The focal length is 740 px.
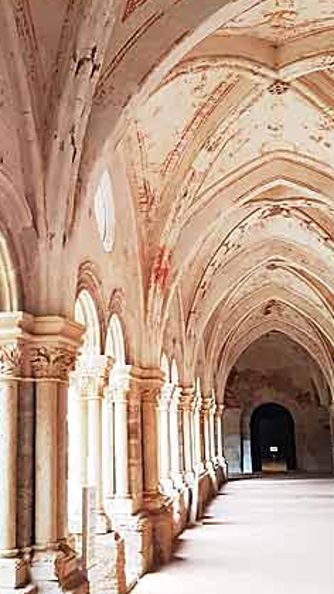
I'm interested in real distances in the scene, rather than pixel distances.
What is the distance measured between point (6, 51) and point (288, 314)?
20243mm

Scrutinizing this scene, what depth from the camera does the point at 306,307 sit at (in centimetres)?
2149

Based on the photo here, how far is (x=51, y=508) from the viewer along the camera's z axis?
5011 millimetres

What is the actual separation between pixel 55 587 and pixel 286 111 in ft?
21.0

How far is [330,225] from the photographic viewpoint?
13.2m

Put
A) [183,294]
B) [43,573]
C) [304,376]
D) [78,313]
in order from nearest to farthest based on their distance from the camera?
[43,573], [78,313], [183,294], [304,376]

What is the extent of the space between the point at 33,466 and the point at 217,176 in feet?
19.4

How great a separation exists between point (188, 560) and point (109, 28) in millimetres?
6480

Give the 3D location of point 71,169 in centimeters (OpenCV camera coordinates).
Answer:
(-72, -96, 556)

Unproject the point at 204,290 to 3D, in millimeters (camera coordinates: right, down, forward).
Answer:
(749, -128, 14888)

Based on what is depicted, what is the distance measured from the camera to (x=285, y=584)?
25.2ft

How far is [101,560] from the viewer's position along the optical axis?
707 centimetres

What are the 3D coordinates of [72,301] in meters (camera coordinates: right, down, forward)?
(-0.72, 0.04, 5.66)

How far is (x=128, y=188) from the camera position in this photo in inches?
350

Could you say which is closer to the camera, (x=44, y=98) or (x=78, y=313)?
(x=44, y=98)

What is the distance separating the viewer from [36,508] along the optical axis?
501 cm

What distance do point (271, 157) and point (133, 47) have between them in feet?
15.0

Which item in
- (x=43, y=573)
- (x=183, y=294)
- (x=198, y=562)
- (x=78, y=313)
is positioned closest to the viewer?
(x=43, y=573)

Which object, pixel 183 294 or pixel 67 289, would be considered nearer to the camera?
pixel 67 289

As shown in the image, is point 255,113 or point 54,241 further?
point 255,113

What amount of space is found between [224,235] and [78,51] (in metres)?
8.33

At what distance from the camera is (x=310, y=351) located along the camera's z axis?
87.7ft

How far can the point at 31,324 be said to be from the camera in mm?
5149
